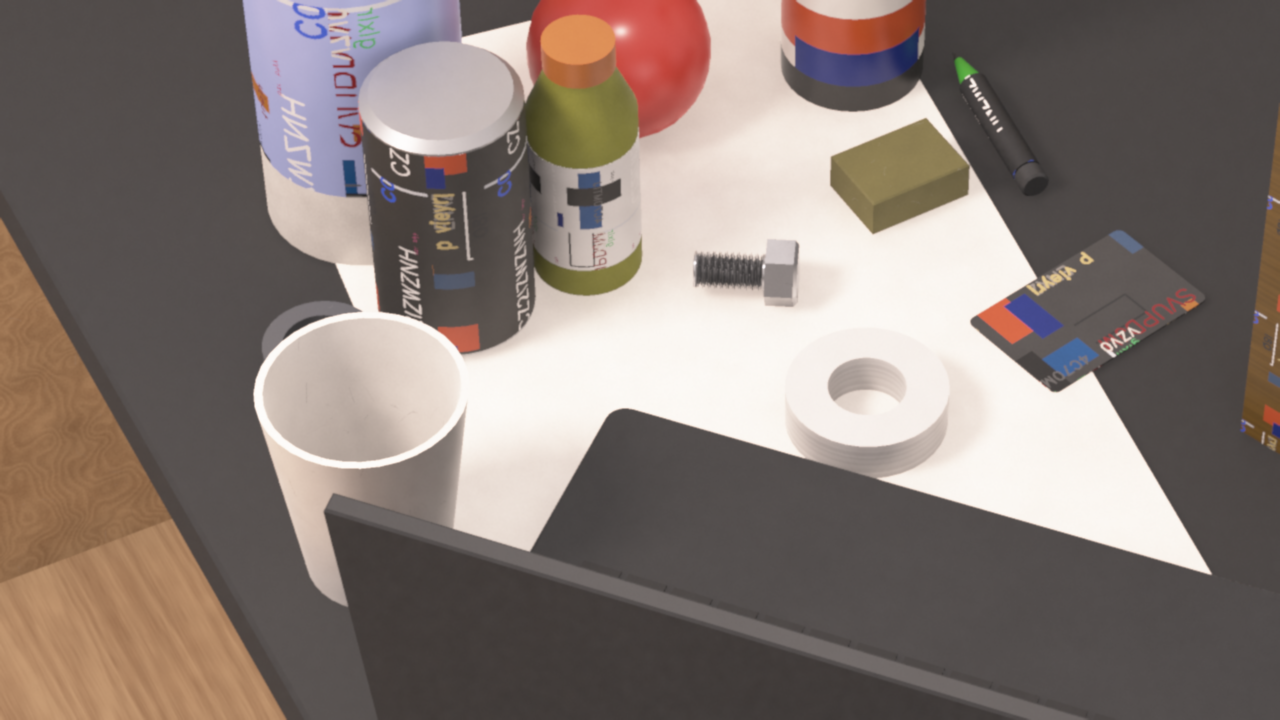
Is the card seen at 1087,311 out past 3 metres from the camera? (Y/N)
N

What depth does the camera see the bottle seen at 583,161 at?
Approximately 1.70 metres.

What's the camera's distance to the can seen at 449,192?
Roughly 1.66 metres.

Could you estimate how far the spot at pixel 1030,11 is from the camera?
The camera is 1.87 metres from the spot at pixel 1030,11.

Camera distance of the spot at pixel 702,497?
I'd estimate 1.65 metres.

